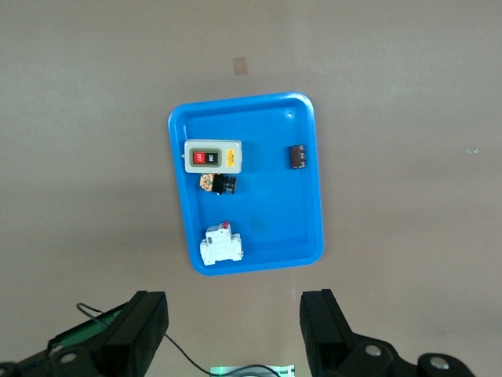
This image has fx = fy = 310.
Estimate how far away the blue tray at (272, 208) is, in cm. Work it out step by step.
Real size ≈ 32.6 cm
Edge pixels: (238, 98), (258, 269)
Apparent size = √((258 - 238)² + (269 - 98)²) = 172 px
Distance from the camera = focal length × real size / apparent size = 310 × 32.6 / 172 = 58.8 cm
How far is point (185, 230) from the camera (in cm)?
58.5
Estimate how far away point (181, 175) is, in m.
0.559
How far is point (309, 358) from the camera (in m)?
0.142
